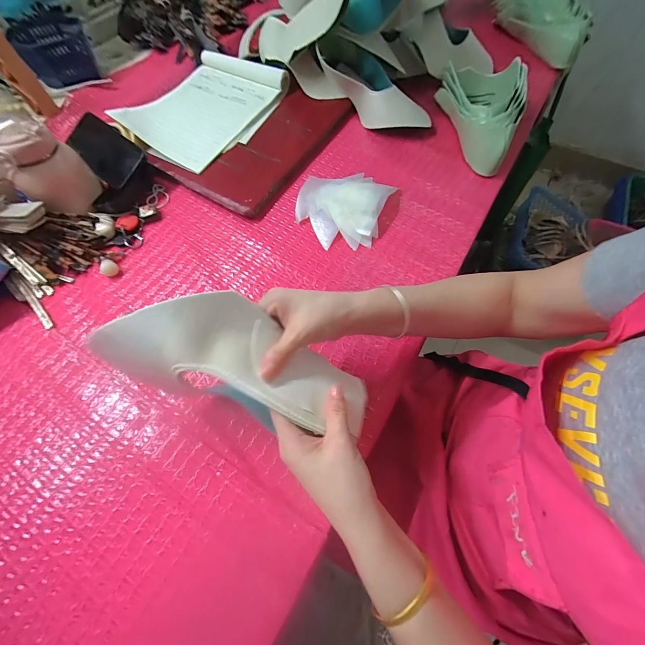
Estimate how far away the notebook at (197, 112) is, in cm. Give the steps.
Edges: (154, 152), (286, 71)
Physical size: about 28.5 cm
Size in the image = sqrt((286 - 154)^2 + (152 - 71)^2) = 155 px
Focal length: about 300 px
Distance from the camera = focal length * physical size / size in the image = 300 * 28.5 / 155 = 55.2 cm
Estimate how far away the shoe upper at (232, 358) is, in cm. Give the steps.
Edges: (94, 331), (361, 432)
Physical size: about 24.8 cm
Size in the image = sqrt((361 - 94)^2 + (432 - 331)^2) = 285 px
Distance from the camera = focal length * physical size / size in the image = 300 * 24.8 / 285 = 26.1 cm
